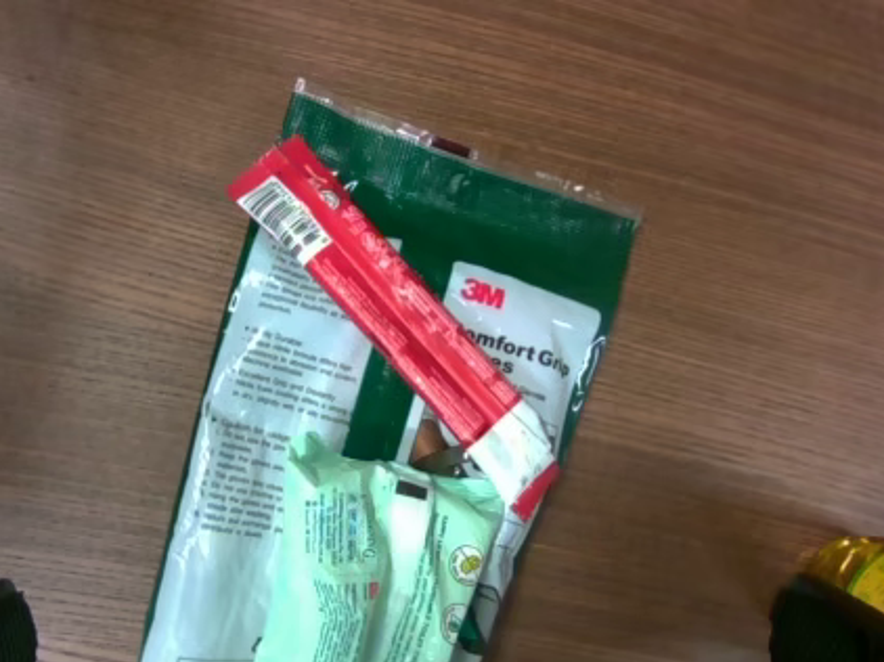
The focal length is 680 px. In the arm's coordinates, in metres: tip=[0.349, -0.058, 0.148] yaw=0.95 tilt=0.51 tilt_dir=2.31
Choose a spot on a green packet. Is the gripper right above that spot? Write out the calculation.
Green packet: pixel (376, 482)
Spot straight below the gripper: (370, 499)
Offset right in the picture ≈ 0.002 m
Offset up in the picture ≈ 0.004 m
Picture right, in the arm's axes = (cos(yaw), sin(yaw)) = (cos(0.95), sin(0.95)) = (0.582, 0.813)
Picture up, in the arm's axes = (-sin(yaw), cos(yaw)) = (-0.813, 0.582)
Move = offset right · picture right + offset up · picture up = 0.002 · (0.582, 0.813) + 0.004 · (-0.813, 0.582) = (-0.002, 0.004) m
Target = tip + move = (0.349, -0.058) + (-0.002, 0.004) = (0.347, -0.054) m
Distance to move = √((-0.002)² + 0.004²) = 0.004 m
Lined up (within 0.02 m)? 0.004 < 0.02, so yes
